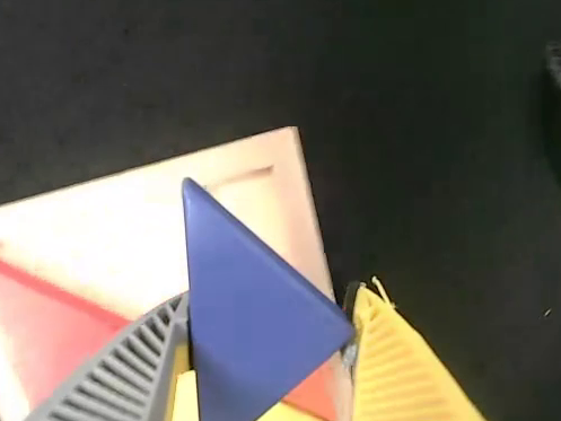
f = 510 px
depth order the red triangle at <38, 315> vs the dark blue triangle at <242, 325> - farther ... the red triangle
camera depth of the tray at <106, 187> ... 6.5 in
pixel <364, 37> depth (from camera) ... 7.1 in
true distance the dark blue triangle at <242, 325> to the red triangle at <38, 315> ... 3.5 in
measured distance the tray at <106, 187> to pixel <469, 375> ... 6.2 in
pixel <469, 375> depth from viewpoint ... 8.2 in
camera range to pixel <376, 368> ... 4.0 in
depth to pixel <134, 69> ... 6.5 in
